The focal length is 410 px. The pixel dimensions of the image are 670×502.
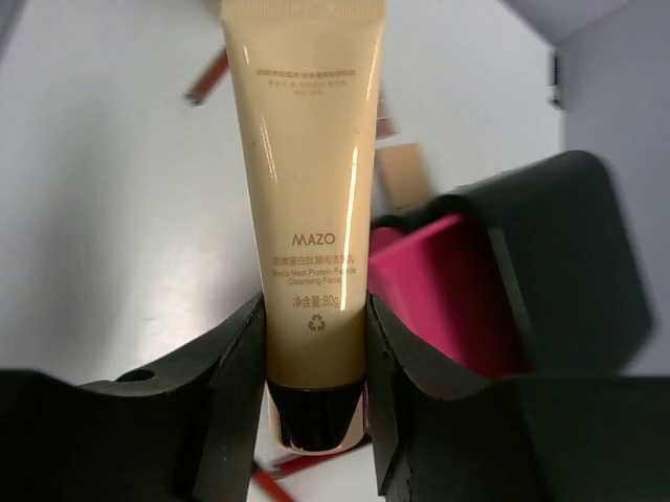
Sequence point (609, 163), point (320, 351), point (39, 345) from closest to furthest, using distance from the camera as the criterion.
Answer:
1. point (320, 351)
2. point (39, 345)
3. point (609, 163)

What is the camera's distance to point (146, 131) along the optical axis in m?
0.318

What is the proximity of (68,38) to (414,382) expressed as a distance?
0.358 m

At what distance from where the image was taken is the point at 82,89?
0.297 m

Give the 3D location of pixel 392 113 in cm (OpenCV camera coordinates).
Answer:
(6.5, -16.6, 47.1)

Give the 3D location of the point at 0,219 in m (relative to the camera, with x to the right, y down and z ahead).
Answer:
(-0.215, -0.025, 0.261)

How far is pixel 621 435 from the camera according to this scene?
0.031 meters

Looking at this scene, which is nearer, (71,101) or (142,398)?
(142,398)

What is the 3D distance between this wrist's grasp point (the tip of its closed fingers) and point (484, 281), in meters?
0.170

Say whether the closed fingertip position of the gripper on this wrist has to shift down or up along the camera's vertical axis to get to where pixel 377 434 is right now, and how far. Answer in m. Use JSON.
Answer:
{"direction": "down", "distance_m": 0.027}

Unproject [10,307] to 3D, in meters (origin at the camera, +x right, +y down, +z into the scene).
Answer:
(-0.206, 0.032, 0.257)

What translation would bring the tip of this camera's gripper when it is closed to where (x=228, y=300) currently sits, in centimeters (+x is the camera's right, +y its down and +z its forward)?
(-8.1, 1.9, 18.7)

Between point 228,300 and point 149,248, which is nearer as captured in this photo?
point 149,248

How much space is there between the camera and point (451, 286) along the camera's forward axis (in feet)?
0.941

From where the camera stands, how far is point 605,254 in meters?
0.319

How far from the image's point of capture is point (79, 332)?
0.276 m

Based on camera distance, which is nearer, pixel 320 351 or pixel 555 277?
pixel 320 351

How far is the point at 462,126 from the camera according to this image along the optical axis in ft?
1.778

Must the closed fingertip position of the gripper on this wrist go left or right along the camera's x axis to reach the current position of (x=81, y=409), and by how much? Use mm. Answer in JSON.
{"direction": "left", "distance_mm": 19}

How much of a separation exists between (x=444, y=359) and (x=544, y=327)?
0.206 m

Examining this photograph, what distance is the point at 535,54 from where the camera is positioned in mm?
685

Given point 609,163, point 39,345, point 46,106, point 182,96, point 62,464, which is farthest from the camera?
point 609,163

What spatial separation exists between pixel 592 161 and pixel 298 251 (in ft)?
1.078

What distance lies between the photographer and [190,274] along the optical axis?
322 millimetres

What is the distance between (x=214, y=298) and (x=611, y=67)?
2.383 ft

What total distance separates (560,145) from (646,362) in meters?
0.365

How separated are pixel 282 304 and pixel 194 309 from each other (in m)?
0.226
